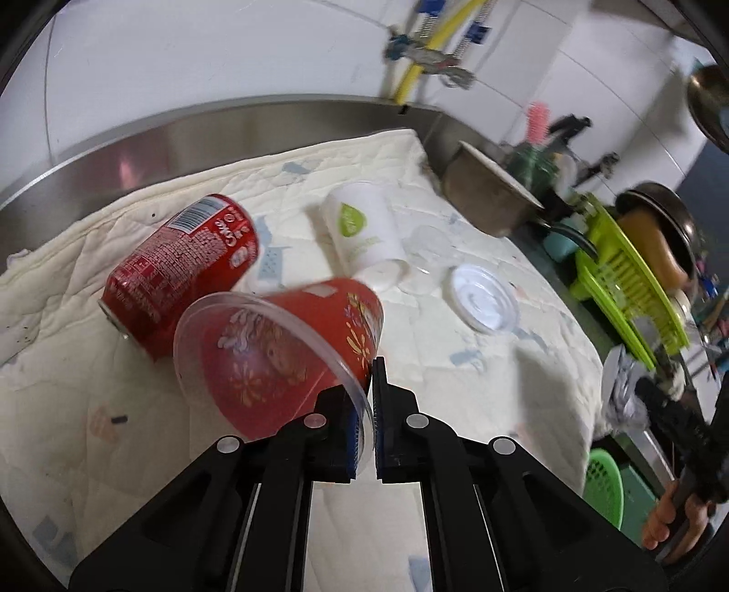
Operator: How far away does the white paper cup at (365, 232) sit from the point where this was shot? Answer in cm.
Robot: Roughly 22.2 cm.
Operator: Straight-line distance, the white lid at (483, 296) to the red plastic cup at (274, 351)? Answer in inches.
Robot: I get 10.3 in.
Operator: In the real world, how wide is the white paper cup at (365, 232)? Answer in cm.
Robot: I'd put it at 5.4 cm.
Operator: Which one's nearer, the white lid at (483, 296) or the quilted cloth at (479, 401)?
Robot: The nearer one is the quilted cloth.
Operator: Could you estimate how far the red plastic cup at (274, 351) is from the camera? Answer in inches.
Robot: It's 5.9 in away.
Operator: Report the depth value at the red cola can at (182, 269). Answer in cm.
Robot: Maybe 13.1 cm.
